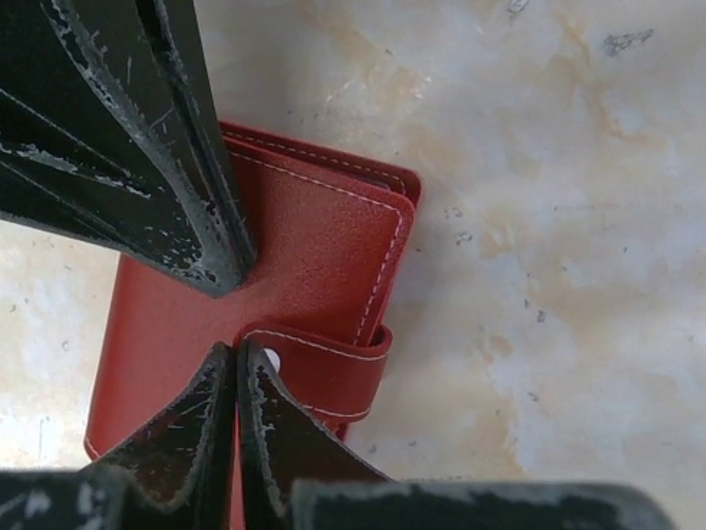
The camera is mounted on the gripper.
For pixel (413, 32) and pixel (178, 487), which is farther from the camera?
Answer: pixel (413, 32)
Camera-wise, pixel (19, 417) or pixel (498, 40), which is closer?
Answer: pixel (498, 40)
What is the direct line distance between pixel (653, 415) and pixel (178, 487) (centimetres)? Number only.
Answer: 14.1
